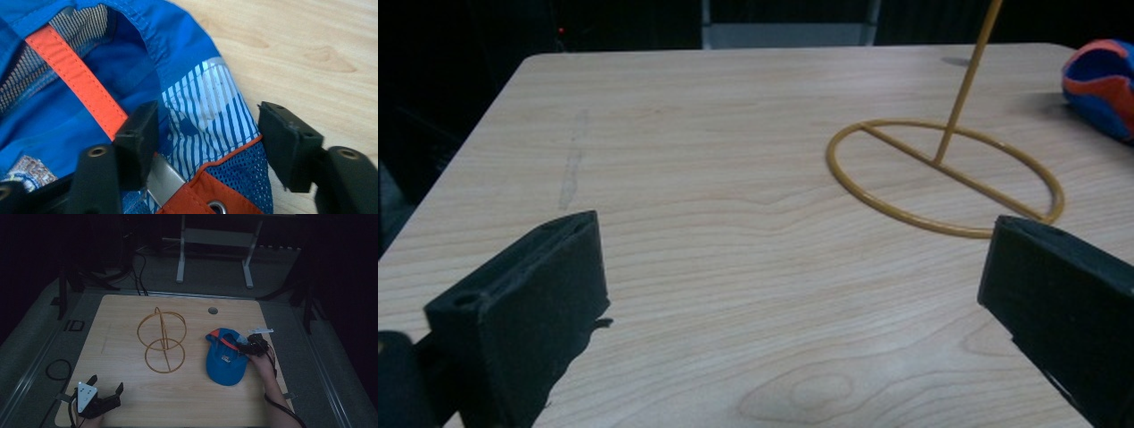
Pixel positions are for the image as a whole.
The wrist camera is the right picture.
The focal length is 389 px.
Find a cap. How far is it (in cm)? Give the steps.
Pixel: (1104, 80)
Opposite edges: (1097, 40), (1097, 127)
Span in pixels = 127 - 40 = 87 px
True span ≈ 7.6 cm
Depth = focal length * true span / span in pixels = 389 * 7.6 / 87 = 34.0 cm
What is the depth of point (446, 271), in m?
0.186
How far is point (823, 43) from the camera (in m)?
1.823
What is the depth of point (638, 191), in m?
0.245
